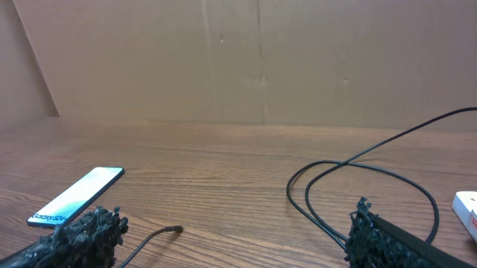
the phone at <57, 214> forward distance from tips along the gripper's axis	227 mm.
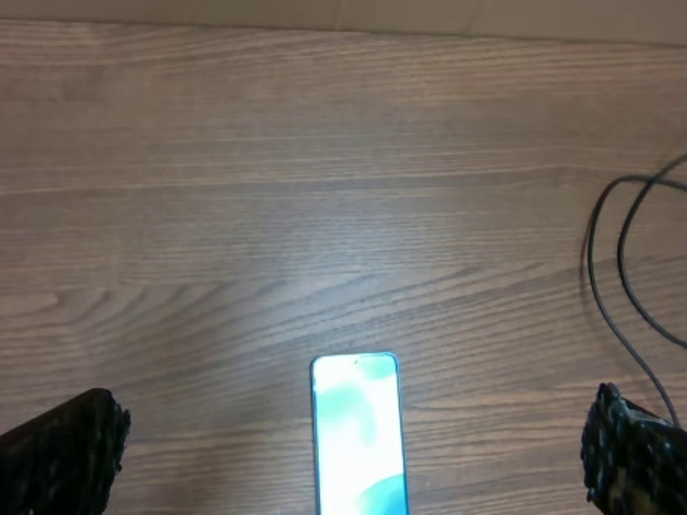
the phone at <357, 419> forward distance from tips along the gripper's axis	243 mm.
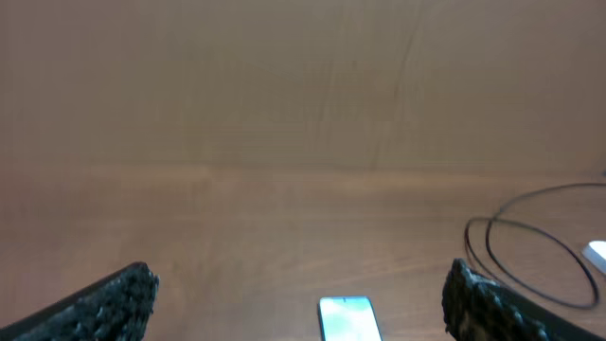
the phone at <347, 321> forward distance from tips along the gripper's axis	208 mm.
